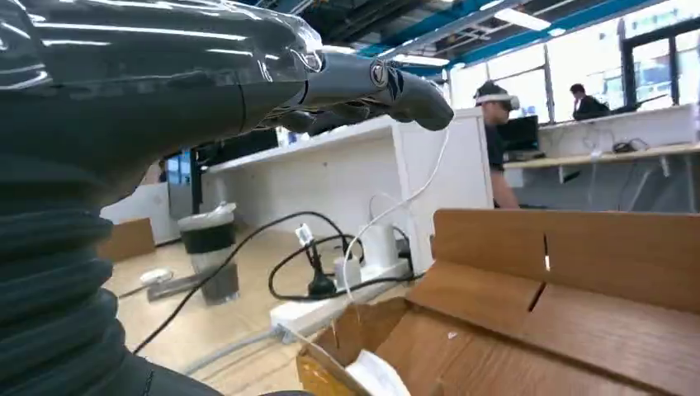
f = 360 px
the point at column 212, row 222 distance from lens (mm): 552
